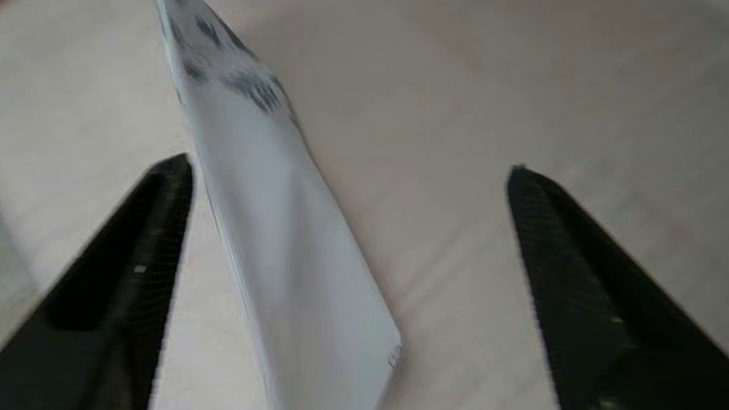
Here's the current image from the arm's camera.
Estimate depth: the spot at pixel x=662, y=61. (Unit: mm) 279 mm
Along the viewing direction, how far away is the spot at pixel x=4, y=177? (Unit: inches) 11.5 in
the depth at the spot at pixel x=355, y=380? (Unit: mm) 224 mm
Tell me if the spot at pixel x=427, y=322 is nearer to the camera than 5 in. no
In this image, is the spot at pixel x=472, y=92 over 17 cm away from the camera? yes
